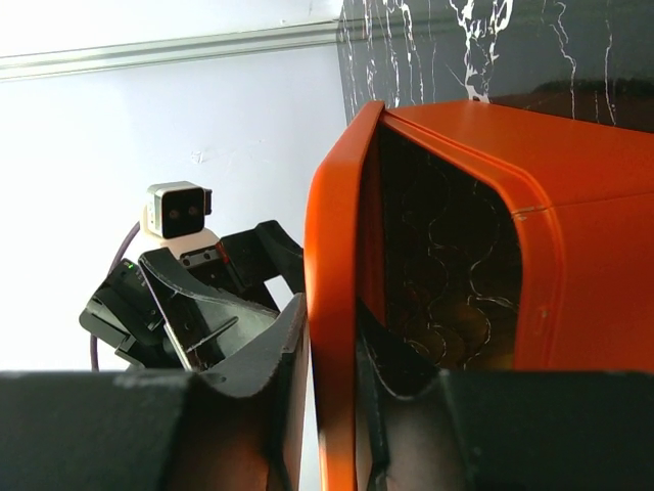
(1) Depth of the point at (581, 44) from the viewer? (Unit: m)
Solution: 0.139 m
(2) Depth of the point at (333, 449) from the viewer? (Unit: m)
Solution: 0.122 m
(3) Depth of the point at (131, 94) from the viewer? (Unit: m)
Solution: 0.718 m
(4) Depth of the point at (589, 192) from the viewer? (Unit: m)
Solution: 0.090 m
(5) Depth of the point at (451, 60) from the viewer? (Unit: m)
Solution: 0.246 m
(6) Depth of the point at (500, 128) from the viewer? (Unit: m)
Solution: 0.149 m
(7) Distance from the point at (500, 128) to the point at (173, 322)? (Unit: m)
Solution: 0.234 m
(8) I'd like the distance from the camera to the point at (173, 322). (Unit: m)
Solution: 0.275 m
